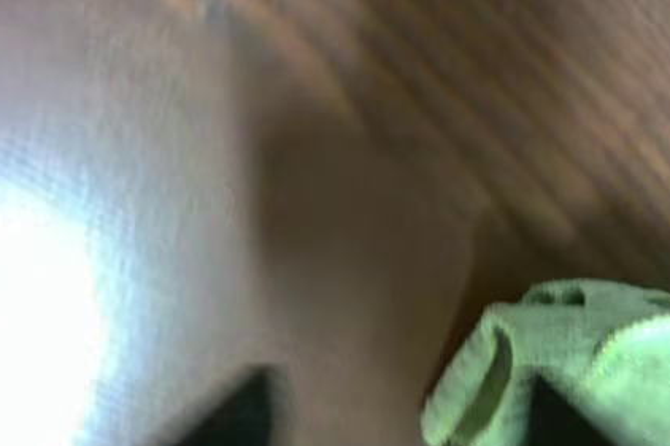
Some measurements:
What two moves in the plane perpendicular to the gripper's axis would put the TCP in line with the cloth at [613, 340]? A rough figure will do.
7 cm right, then 3 cm down
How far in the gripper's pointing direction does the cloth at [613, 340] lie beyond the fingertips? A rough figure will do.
5 cm
